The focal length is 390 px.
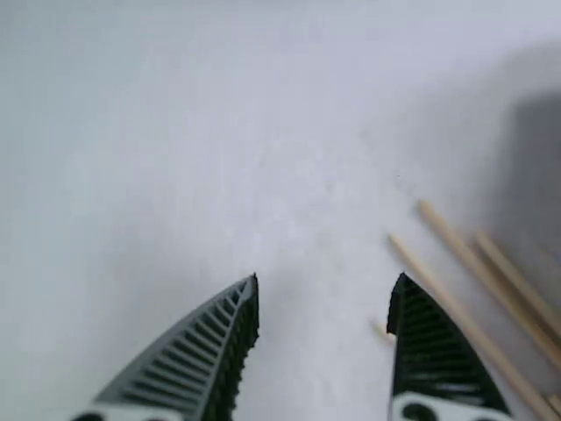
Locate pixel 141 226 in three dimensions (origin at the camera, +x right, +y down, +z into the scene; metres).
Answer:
(-0.085, 0.009, 0.240)

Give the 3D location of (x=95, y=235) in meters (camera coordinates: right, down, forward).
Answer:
(-0.115, 0.015, 0.245)

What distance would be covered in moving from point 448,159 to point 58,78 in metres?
0.303

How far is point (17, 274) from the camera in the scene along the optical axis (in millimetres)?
247

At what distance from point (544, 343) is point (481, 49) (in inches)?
6.62

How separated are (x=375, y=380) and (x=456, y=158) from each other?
0.395ft

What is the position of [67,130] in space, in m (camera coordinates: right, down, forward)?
(-0.158, -0.060, 0.293)

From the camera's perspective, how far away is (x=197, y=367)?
0.088 m

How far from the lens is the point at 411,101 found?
0.233 m

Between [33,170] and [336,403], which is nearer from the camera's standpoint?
[336,403]

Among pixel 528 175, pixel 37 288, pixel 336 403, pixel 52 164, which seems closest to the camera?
pixel 336 403

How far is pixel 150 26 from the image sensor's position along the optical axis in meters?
0.324

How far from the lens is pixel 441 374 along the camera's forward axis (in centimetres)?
8.4

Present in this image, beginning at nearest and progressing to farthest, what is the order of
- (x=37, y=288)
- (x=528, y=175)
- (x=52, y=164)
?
(x=528, y=175)
(x=37, y=288)
(x=52, y=164)

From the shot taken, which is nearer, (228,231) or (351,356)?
(351,356)

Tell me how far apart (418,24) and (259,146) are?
0.132 metres

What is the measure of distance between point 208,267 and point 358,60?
0.161 metres

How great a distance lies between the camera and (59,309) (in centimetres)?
22.8

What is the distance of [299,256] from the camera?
0.682 feet

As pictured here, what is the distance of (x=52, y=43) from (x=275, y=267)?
300mm

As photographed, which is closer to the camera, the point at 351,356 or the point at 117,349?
the point at 351,356

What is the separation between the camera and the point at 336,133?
0.774 ft

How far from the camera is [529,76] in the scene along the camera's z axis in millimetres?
222
